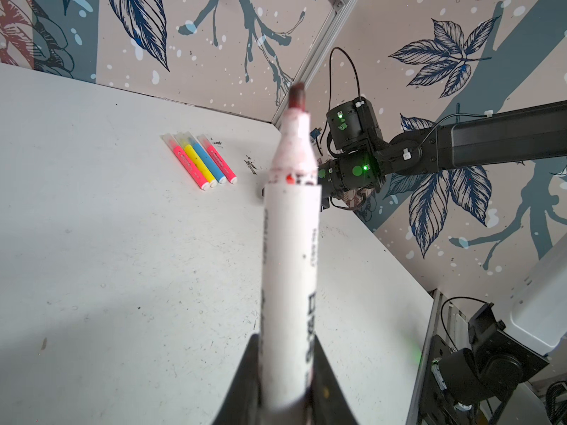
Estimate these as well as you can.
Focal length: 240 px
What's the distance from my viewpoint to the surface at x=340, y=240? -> 55.9 cm, roughly.
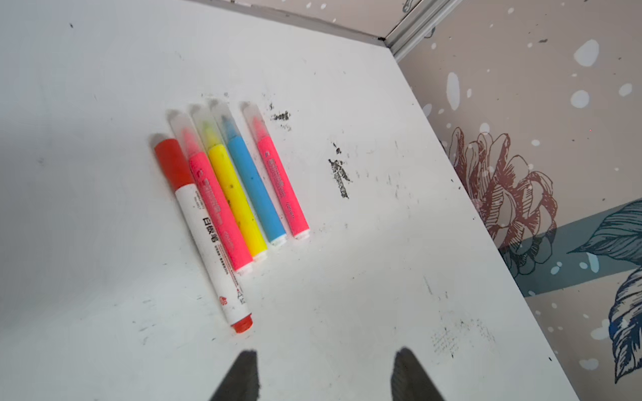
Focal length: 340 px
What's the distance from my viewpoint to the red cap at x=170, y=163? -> 25.8 cm, roughly.
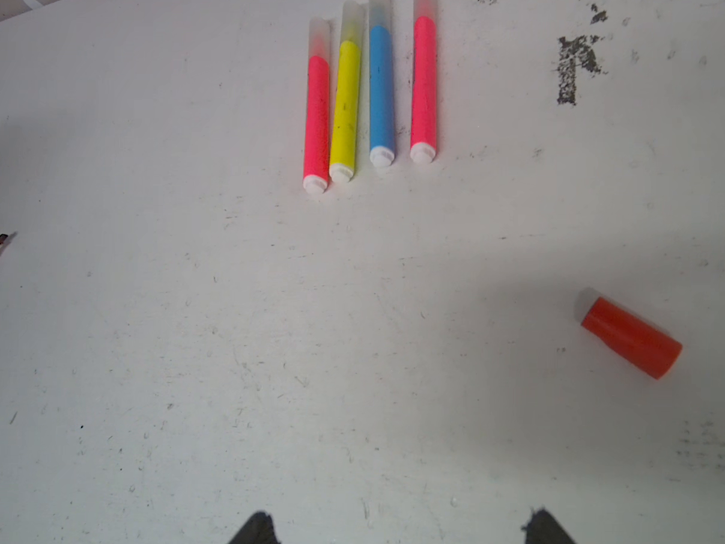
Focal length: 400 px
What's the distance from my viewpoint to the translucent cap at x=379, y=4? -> 30.7 cm, roughly.
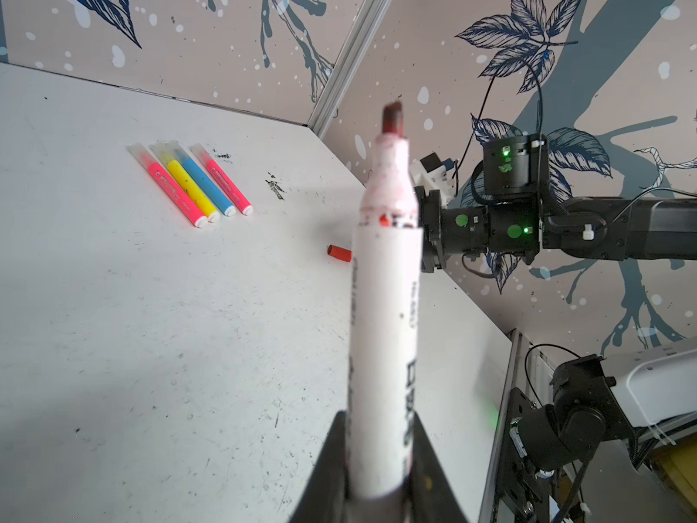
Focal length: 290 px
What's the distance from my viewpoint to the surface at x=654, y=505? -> 47.2 cm, roughly.
